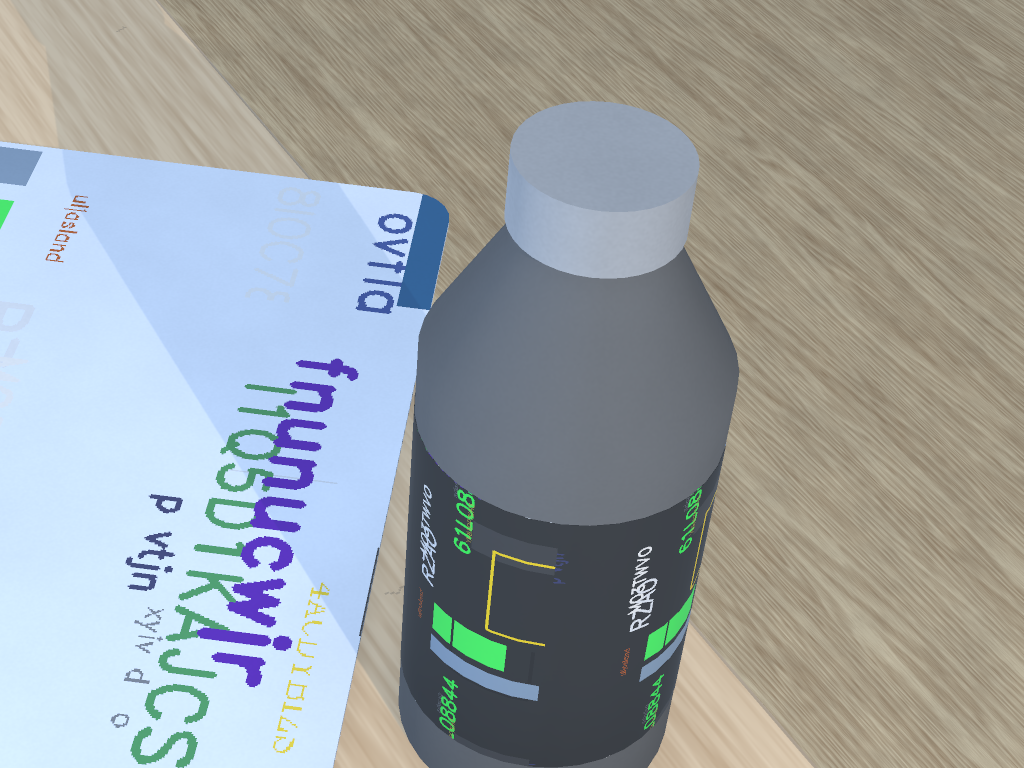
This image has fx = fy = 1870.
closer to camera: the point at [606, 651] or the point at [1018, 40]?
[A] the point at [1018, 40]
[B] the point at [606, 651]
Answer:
[B] the point at [606, 651]
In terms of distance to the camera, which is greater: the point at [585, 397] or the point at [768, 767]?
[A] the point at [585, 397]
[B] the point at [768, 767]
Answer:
[B] the point at [768, 767]
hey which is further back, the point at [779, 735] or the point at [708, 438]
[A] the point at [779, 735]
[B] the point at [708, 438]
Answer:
[A] the point at [779, 735]
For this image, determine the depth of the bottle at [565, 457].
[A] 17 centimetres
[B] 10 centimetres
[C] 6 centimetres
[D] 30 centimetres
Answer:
[D] 30 centimetres
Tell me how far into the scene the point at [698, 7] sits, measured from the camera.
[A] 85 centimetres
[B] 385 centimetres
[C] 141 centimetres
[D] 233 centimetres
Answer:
[D] 233 centimetres
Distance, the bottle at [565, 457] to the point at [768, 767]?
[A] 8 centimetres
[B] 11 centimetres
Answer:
[B] 11 centimetres
